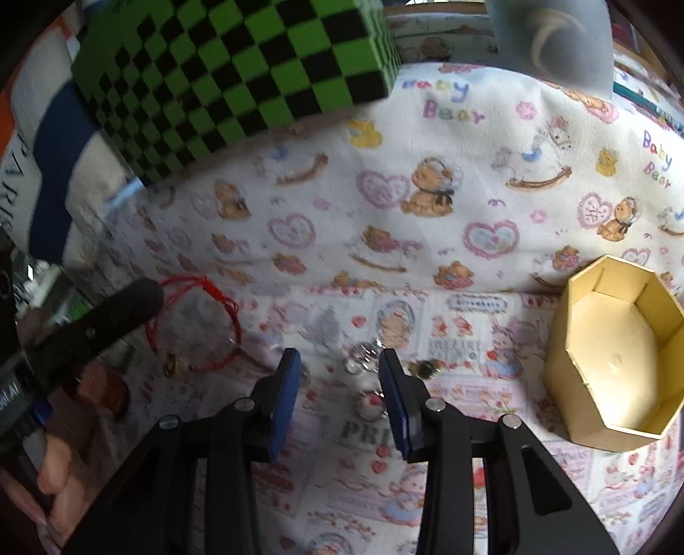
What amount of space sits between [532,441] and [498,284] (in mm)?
134

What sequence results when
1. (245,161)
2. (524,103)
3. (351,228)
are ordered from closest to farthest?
(524,103), (245,161), (351,228)

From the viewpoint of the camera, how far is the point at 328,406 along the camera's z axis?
157 mm

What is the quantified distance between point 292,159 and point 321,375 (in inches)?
5.44

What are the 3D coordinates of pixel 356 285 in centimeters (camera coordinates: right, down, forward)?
(1.3, -0.2, 20.9)

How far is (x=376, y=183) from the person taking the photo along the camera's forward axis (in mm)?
131

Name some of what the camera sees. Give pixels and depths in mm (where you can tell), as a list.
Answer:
- green-and-black checkered box (240, 68)
- ring (369, 404)
- empty yellow paper box (616, 354)
- teddy-bear cloth (427, 213): 138 mm
- red cord bracelet (233, 318)
- cloudy plastic tub (551, 38)

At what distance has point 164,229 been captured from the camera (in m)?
0.215

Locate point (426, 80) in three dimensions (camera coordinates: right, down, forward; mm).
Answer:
(39, -94, 85)

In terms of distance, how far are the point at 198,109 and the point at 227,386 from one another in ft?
0.615

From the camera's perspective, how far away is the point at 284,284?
0.767ft

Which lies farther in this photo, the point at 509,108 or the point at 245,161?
the point at 245,161

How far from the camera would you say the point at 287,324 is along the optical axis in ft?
0.679

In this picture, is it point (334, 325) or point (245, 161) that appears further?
point (334, 325)

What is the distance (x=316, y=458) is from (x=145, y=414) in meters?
0.191

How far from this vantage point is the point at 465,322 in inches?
6.37

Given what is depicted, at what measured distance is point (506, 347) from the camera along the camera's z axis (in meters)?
0.142

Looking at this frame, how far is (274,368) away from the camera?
7.28 inches
